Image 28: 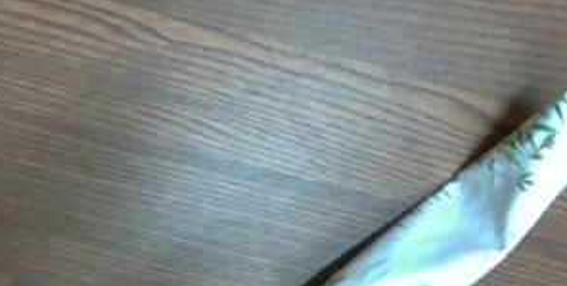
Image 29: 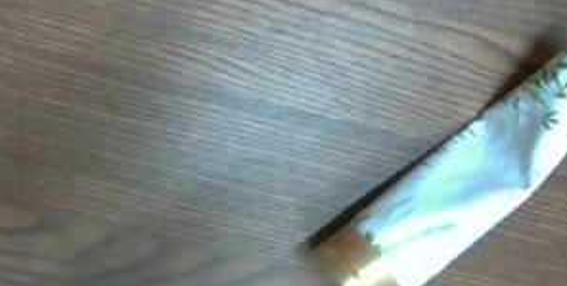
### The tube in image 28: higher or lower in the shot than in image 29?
lower

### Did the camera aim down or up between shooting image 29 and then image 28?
up

